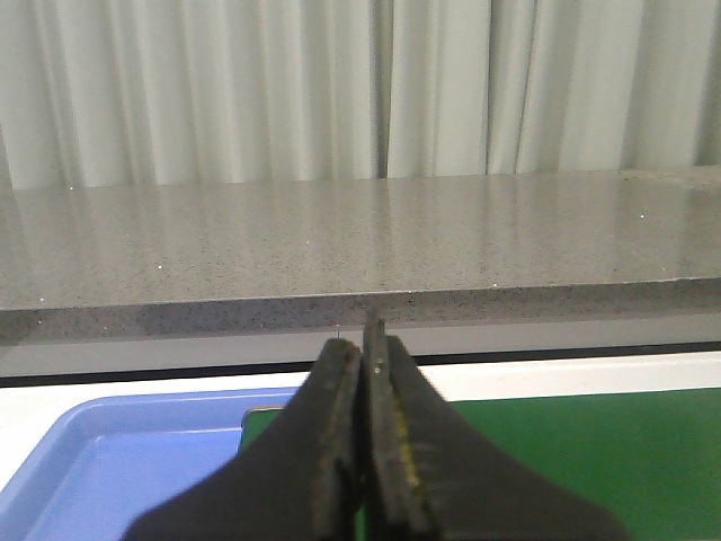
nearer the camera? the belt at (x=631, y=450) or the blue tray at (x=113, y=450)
The belt is nearer the lens.
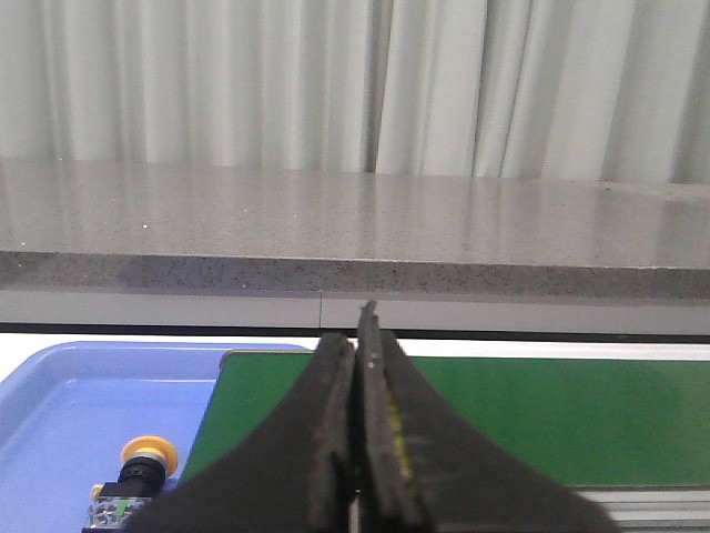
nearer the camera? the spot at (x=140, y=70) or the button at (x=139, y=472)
The button at (x=139, y=472) is nearer the lens.
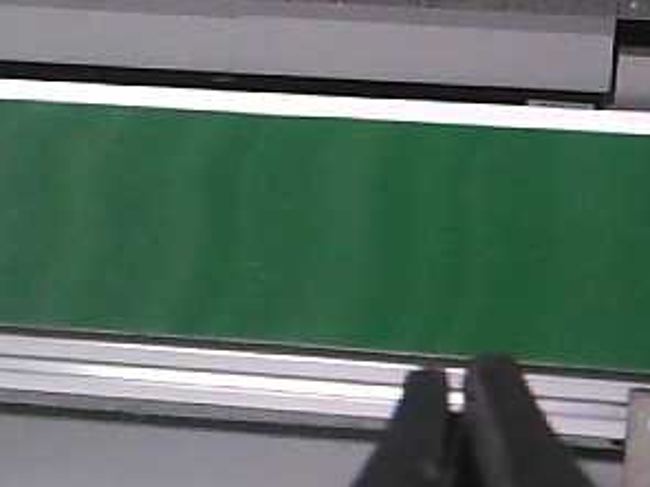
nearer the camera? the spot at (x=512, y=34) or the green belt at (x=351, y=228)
The green belt at (x=351, y=228) is nearer the lens.
